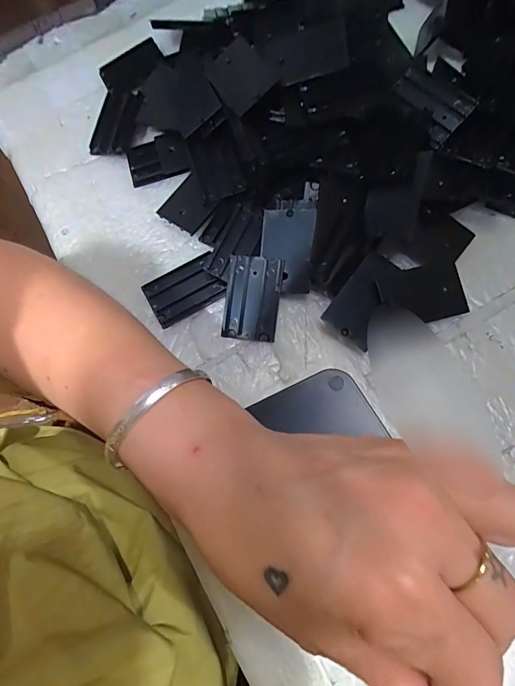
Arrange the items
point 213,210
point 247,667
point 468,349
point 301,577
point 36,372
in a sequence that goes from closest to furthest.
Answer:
point 301,577 < point 36,372 < point 247,667 < point 468,349 < point 213,210

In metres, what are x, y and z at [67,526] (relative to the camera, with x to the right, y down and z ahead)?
(-0.106, 0.102, 0.229)

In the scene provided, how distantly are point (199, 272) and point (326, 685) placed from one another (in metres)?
0.25

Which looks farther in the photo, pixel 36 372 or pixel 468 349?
pixel 468 349

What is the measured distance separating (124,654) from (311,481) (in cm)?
13.5

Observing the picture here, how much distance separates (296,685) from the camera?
0.706 ft

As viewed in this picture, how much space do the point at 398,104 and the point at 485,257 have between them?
11.6 cm

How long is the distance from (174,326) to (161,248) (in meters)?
0.06

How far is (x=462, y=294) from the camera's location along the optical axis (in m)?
0.26

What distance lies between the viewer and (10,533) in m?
0.19

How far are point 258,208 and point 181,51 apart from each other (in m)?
0.17

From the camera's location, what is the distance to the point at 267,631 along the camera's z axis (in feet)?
0.74

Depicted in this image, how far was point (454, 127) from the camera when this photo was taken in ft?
0.89

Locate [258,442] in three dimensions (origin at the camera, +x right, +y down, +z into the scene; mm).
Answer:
(1, 38, 156)

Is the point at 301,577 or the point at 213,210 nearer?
the point at 301,577

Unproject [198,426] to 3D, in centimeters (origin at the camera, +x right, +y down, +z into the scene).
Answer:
(-2.2, 3.2, 15.7)

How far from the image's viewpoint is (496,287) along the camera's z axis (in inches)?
10.53

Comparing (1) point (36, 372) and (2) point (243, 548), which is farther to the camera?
(1) point (36, 372)

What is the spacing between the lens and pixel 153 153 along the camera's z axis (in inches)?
12.66

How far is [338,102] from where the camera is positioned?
0.26m

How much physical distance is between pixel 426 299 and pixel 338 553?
18.6cm

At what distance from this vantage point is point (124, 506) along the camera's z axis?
0.30 m

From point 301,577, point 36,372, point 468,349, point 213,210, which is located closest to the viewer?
point 301,577
